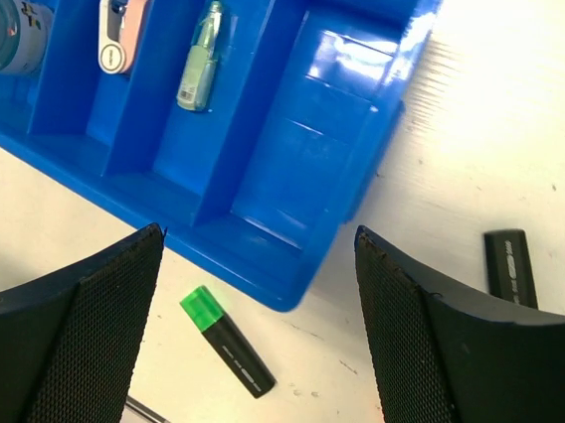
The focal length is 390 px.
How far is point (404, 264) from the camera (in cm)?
10.4
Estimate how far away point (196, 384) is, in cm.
36.0
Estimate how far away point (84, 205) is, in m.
0.38
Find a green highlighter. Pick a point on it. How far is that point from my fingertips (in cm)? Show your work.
Where the fingertips would meet: at (257, 234), depth: about 14.9 cm
Green highlighter: at (226, 339), depth: about 32.6 cm
Ahead = object depth - fingertip depth = 32.6 - 14.9 = 17.7 cm
Right of the fingertips: about -3.4 cm
Down from the fingertips: about 10.8 cm
Total distance = sqrt(ahead^2 + right^2 + down^2) = sqrt(17.7^2 + (-3.4)^2 + 10.8^2) = 21.0 cm
